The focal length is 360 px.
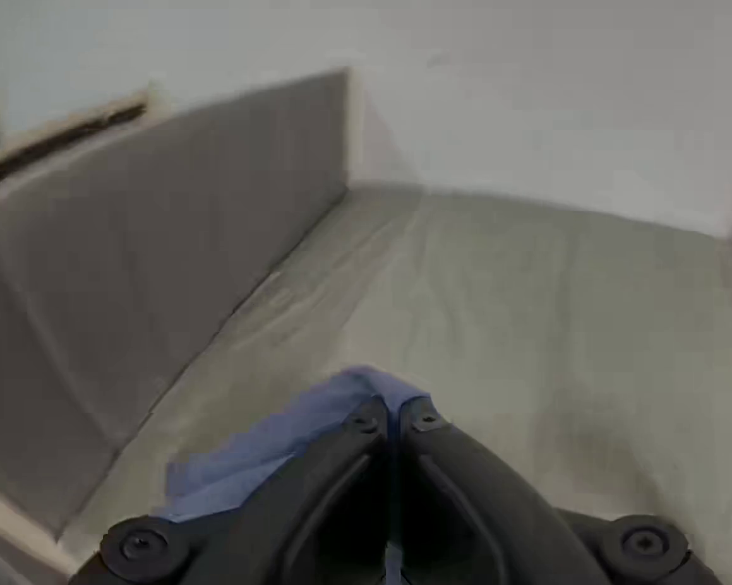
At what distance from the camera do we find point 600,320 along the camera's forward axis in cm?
60.9

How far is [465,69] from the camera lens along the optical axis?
853 mm

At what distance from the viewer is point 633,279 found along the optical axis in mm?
702

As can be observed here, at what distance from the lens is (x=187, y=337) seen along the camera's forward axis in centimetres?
55.5

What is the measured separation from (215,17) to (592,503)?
1.591m

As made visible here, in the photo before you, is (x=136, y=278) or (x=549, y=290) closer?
(x=136, y=278)

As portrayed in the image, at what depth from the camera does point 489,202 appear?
3.472 feet

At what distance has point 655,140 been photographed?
767 millimetres

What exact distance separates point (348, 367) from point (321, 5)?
102.5 cm

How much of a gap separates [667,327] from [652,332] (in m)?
0.051

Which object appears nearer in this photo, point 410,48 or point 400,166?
point 410,48

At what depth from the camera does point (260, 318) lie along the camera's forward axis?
2.187 feet

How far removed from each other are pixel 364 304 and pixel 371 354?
130 millimetres

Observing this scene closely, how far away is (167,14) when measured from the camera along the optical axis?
966 millimetres

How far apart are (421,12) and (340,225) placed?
0.660 metres

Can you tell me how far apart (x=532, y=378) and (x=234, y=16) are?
135.0 cm

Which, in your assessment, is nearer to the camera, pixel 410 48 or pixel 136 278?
pixel 136 278

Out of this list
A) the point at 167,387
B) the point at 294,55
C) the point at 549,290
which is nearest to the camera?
the point at 167,387

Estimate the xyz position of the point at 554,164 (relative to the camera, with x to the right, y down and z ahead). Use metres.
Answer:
(0.565, -0.376, 0.928)

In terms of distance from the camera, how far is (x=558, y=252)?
813 millimetres

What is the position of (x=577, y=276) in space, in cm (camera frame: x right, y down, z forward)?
(48.0, -2.7, 72.4)

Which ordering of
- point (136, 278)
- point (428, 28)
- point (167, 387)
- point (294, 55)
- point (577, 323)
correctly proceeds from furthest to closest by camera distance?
point (294, 55)
point (428, 28)
point (577, 323)
point (167, 387)
point (136, 278)

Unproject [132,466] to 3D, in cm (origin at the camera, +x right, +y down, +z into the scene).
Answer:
(-33.6, 25.7, 41.3)
